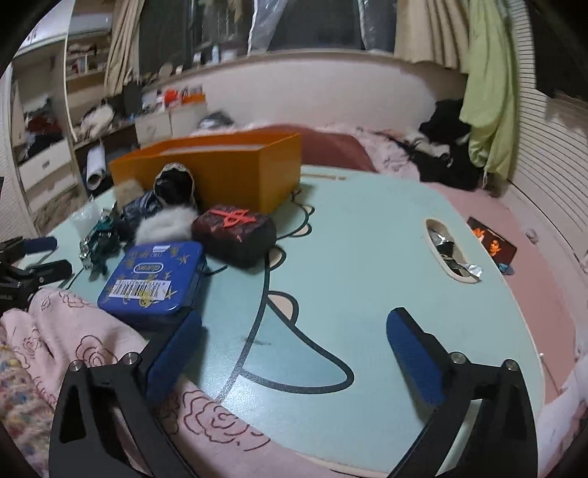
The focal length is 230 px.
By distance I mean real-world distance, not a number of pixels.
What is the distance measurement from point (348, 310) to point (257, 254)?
0.230 feet

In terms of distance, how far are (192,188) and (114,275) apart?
0.334ft

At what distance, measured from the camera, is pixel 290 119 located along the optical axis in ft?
4.397

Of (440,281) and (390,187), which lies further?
(390,187)

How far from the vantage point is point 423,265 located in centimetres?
15.5

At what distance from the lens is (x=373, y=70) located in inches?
39.15

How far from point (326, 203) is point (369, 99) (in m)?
1.307

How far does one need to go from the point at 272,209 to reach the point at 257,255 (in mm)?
76

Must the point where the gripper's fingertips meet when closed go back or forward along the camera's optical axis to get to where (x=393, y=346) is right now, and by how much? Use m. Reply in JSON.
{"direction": "back", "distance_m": 0.031}

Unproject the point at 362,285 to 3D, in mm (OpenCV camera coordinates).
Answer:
(45, 25, 140)

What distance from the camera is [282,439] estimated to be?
6.6cm

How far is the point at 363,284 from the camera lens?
0.141 m

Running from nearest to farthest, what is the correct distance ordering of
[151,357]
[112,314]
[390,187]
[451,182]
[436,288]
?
[151,357], [112,314], [436,288], [390,187], [451,182]

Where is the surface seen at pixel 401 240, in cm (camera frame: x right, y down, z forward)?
(9.6, -0.6, 18.3)

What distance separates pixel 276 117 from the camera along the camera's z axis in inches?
53.25

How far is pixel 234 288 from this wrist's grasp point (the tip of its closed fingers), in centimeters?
4.0

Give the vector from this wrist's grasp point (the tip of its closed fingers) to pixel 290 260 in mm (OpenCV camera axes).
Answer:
(-2, -27, 32)

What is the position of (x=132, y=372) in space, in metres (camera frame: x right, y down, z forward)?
(-0.052, 0.041, 0.051)

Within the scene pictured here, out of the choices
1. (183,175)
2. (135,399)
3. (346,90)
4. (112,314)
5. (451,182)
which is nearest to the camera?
(135,399)

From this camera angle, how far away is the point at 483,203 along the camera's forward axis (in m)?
0.639

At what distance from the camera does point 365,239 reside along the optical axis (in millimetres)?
184

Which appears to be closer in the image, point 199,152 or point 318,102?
point 199,152

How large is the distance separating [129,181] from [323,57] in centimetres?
141.7

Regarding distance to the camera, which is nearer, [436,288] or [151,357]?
[151,357]

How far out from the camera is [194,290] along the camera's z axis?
0.397ft

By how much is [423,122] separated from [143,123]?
1.838 metres

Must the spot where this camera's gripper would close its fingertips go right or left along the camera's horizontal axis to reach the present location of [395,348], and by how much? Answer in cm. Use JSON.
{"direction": "right", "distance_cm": 4.9}
